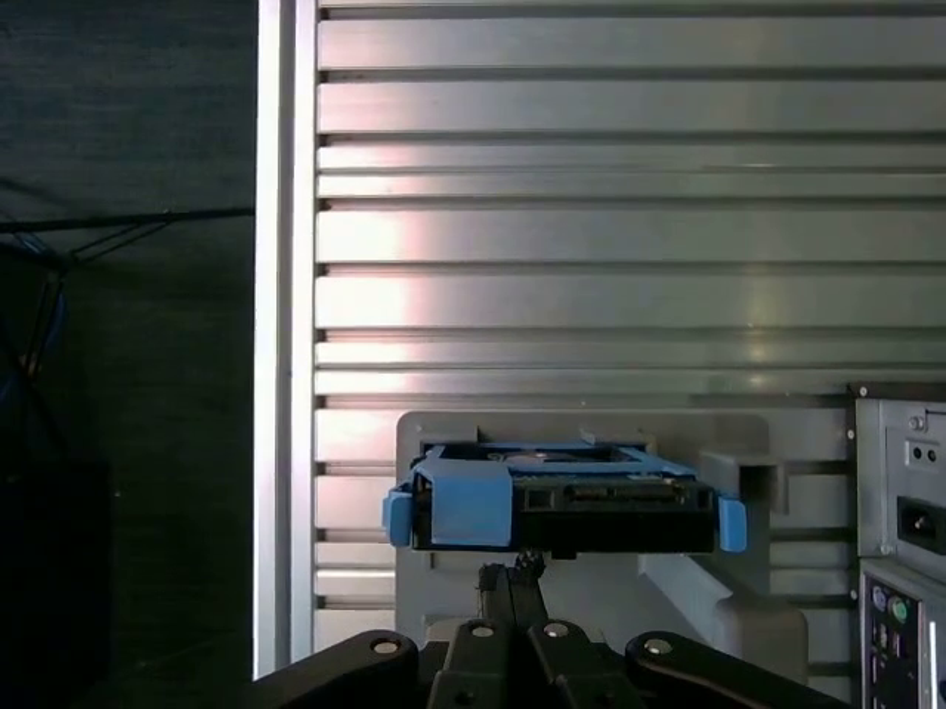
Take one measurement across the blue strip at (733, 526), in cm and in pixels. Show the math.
Real size ≈ 1.7 cm
Opposite edges: (733, 498), (733, 551)
Size in pixels = 551 − 498 = 53 px
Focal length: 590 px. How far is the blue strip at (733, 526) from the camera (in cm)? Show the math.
Distance = focal length × real size ÷ size in pixels = 590 × 1.7 ÷ 53 = 18.9 cm
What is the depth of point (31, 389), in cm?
109.3
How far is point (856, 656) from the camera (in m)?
0.340
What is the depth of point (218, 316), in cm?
119.2
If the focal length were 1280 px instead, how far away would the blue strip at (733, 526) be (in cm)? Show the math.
Distance = focal length × real size ÷ size in pixels = 1280 × 1.7 ÷ 53 = 41.1 cm
